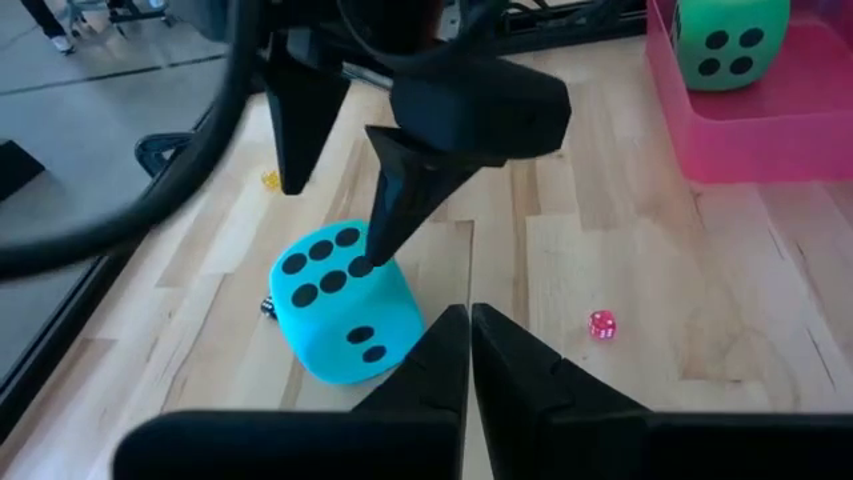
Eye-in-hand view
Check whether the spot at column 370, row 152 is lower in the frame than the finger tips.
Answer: Nope.
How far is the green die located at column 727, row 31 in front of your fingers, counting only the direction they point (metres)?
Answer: That'd be 0.317 metres.
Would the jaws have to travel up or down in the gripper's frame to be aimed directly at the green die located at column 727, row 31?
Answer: To aim directly at the green die located at column 727, row 31, the end effector must shift, in its own frame, up.
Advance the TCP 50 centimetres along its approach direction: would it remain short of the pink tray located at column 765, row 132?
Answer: Nope
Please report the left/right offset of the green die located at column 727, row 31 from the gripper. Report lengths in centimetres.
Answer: About 24.7 centimetres to the right.
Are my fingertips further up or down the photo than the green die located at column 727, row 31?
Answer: In the photo, the fingertips appear further down.
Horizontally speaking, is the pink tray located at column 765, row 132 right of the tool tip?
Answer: Yep
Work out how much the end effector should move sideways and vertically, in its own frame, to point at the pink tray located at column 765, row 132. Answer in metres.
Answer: Move the gripper 0.224 metres to the right and 0.027 metres up.
